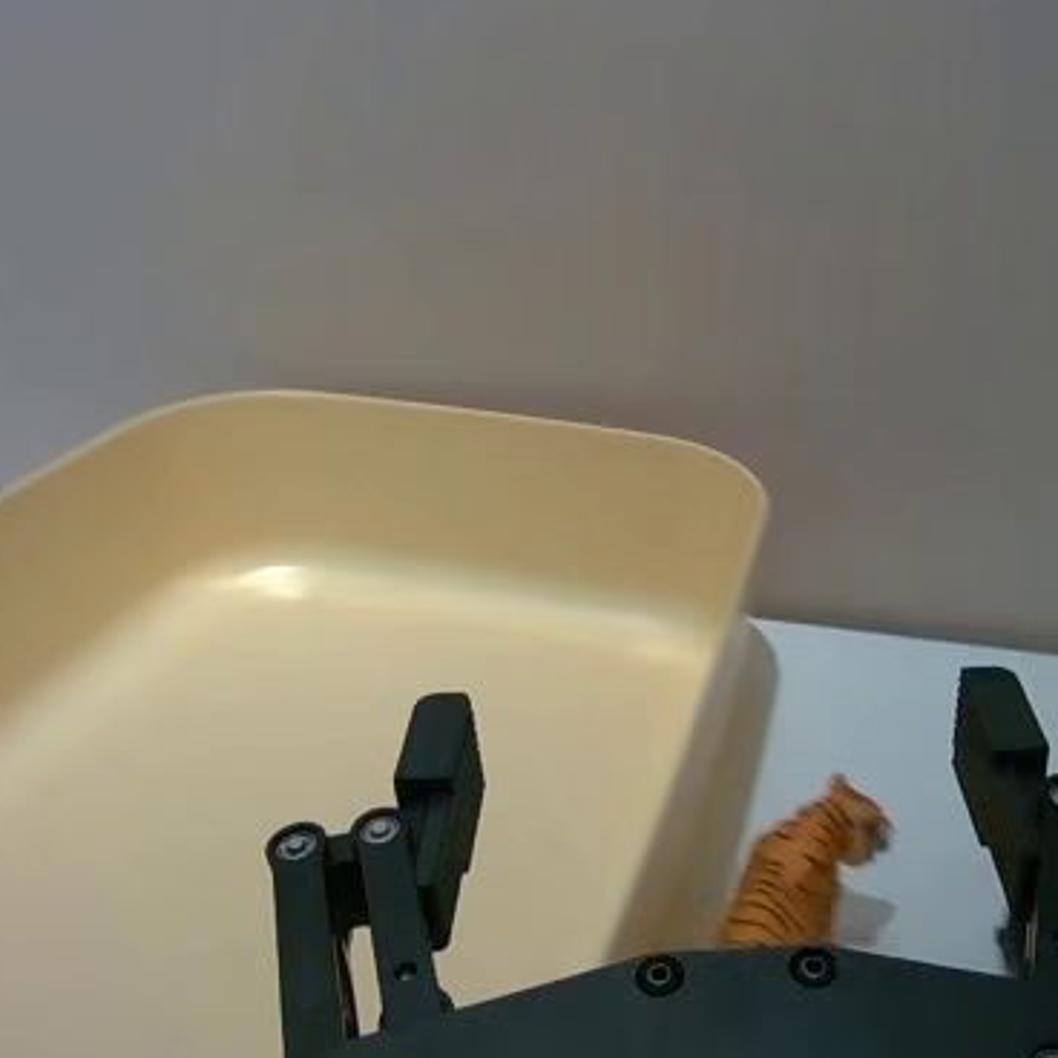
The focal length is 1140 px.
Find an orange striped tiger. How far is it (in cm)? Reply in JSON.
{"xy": [786, 898], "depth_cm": 26.8}
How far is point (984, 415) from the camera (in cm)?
40.8
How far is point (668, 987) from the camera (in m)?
0.11
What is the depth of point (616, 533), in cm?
43.5
